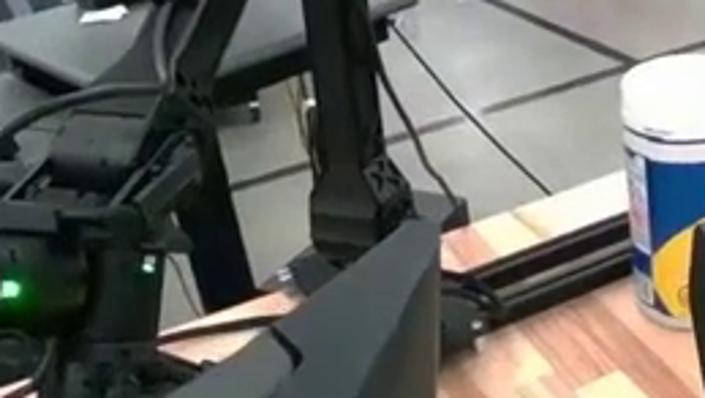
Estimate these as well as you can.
(1) Estimate the distance between the camera and the spot at (x=556, y=227). I need it in centimetres.
Solution: 91.3cm
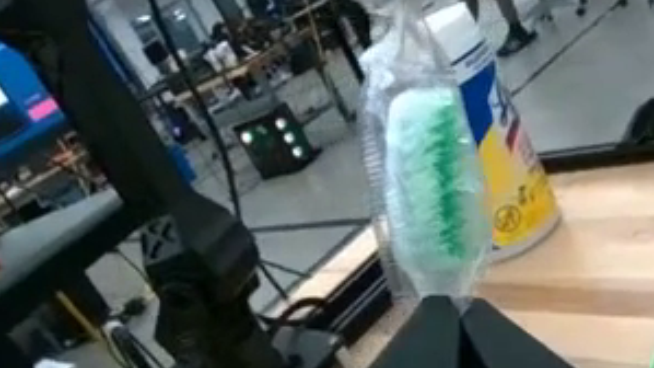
(2) Estimate the distance between the camera and the spot at (x=267, y=213). I need it in centimetres.
Solution: 482.3cm
